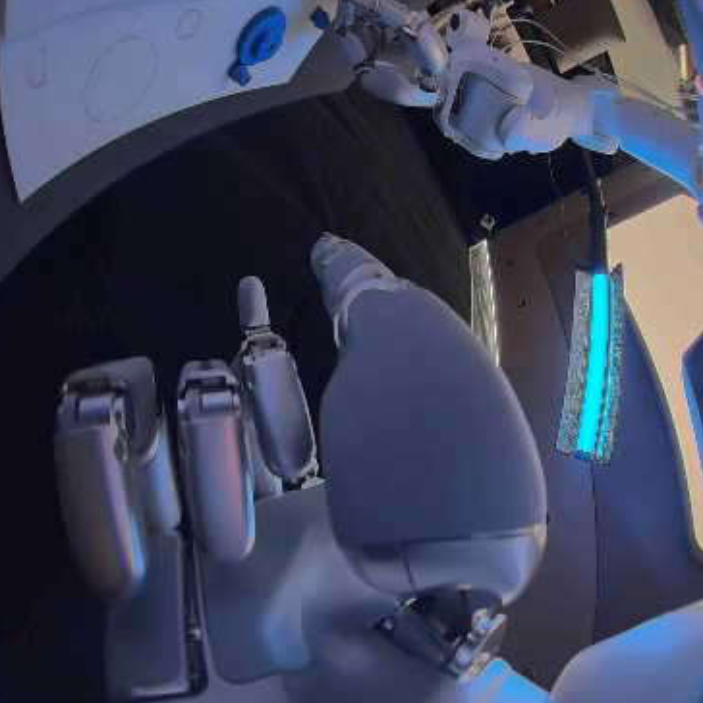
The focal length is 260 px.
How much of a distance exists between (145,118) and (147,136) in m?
0.04

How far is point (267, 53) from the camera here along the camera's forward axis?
197mm

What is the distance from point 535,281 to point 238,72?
2521mm

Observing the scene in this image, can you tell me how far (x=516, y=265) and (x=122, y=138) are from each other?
2806mm

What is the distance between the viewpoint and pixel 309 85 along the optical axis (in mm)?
440

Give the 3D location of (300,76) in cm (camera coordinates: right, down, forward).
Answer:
(-8.5, -40.7, 36.9)

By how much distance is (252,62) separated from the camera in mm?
201

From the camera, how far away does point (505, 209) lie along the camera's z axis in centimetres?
248.6

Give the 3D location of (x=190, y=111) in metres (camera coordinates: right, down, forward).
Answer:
(-0.185, -0.228, 0.216)

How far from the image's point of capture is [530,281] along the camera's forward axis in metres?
2.03

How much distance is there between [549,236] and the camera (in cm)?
209.8

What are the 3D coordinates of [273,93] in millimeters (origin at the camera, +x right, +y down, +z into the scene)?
(-129, -363, 354)

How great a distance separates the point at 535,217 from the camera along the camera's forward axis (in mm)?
2334

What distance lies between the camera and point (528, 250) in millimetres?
2208

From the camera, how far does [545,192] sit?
2229mm
